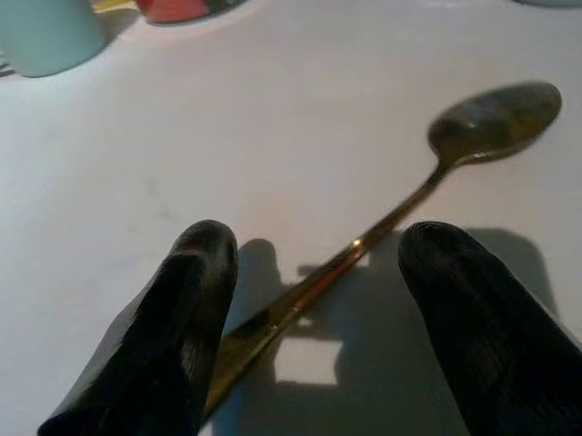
> Judging by depth only, is the spoon at (436, 173) nearer to the viewer than the point at (315, 29)? (yes/no)
Yes
> distance from camera to the point at (366, 370), in cm? Digits only.
9.7
> Camera distance of the point at (455, 309), in cm? Digits only.
7.5
> What's the 3D distance the point at (366, 370) to the spoon at (436, 173), in cm? Digits only.
7.9
> what depth is the point at (392, 21) at
Measure in cm. Digits only.
23.7
